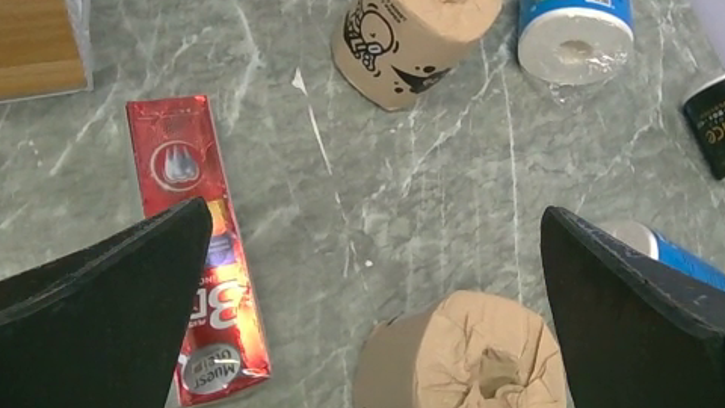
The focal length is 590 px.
(1) If a perception system reported the tan roll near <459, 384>'s side relative to the gripper in the camera view without error, which side would it report, right or left?
Solution: right
(2) If only the right half of the picture were kept, would the part of the red box near <224, 358> be cropped out?
Solution: yes
(3) If the camera image were accidentally flipped horizontally once, which side of the gripper would the tan roll be on, right or left?
Solution: left
